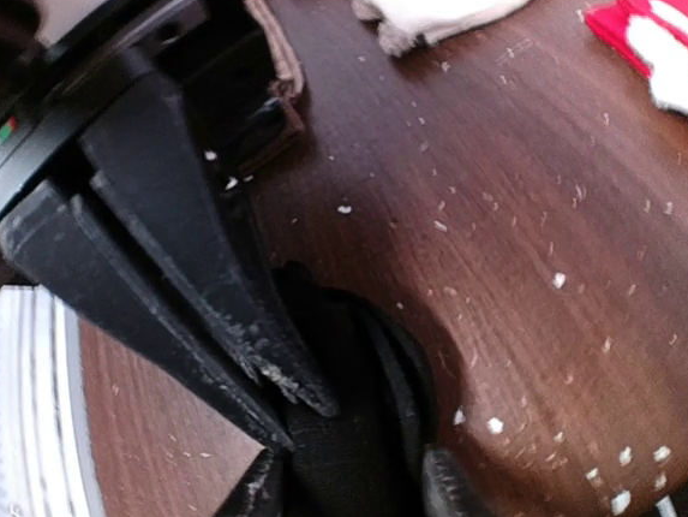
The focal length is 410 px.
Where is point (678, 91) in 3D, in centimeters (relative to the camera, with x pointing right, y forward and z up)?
(10.0, 8.6, 4.9)

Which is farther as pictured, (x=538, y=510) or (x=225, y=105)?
(x=225, y=105)

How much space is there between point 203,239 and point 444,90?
4.26 inches

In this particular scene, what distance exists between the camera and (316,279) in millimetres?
131

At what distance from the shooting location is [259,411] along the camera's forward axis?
8.0cm

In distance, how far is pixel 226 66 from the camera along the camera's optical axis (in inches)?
3.62

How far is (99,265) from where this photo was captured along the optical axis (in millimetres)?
67

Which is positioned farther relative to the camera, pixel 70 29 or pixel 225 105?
pixel 225 105

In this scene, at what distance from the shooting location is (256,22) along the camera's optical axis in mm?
88

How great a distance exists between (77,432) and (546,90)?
24.8 cm

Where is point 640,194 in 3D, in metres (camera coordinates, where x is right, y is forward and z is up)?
(0.086, 0.095, 0.018)

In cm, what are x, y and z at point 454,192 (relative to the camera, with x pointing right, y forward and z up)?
(3.4, 12.2, 2.0)

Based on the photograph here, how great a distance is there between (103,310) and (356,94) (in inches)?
4.96

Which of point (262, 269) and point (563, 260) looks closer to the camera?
point (262, 269)

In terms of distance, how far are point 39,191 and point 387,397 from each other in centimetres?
8.5

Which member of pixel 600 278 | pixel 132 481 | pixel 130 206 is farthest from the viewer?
pixel 132 481

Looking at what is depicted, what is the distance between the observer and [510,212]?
0.367 ft

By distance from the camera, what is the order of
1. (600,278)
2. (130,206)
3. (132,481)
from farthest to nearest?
(132,481) > (600,278) > (130,206)

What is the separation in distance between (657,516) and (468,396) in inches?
2.34

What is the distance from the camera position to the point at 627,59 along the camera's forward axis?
0.355 feet

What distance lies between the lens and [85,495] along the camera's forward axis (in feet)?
0.463

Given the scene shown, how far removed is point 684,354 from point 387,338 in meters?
0.079

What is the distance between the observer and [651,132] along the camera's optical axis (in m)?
0.099
